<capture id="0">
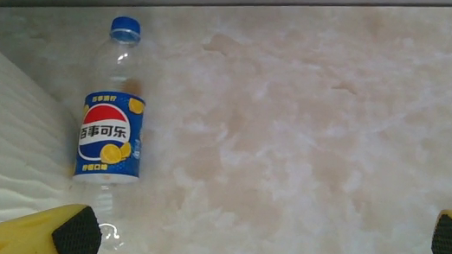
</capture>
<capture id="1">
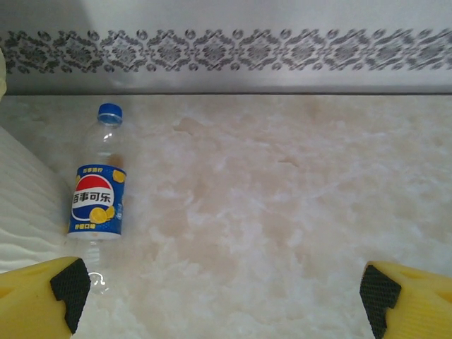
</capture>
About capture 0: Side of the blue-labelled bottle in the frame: left.
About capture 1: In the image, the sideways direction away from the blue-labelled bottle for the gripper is right.
